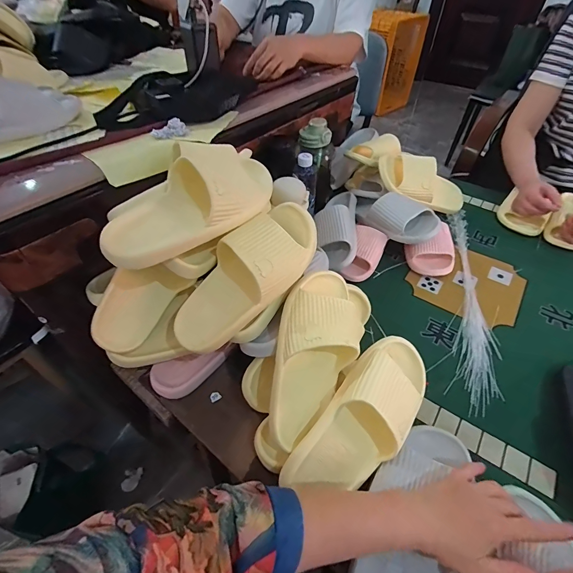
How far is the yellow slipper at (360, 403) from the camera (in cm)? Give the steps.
Opposite edges: (398, 336), (292, 486)
Actual size across the line of sight: about 23.0 cm
Size in pixels = sqrt((398 - 292)^2 + (486 - 336)^2) = 184 px
Focal length: about 320 px
Distance = focal length * actual size / size in pixels = 320 * 23.0 / 184 = 40.0 cm
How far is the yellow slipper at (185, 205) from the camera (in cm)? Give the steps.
Opposite edges: (100, 249), (265, 166)
Actual size across the line of sight: about 23.9 cm
Size in pixels = sqrt((265 - 100)^2 + (249 - 166)^2) = 185 px
Distance = focal length * actual size / size in pixels = 320 * 23.9 / 185 = 41.3 cm
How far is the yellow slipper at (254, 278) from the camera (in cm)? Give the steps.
Opposite edges: (174, 335), (311, 216)
Actual size across the line of sight: about 24.4 cm
Size in pixels = sqrt((311 - 174)^2 + (335 - 216)^2) = 181 px
Distance = focal length * actual size / size in pixels = 320 * 24.4 / 181 = 43.1 cm
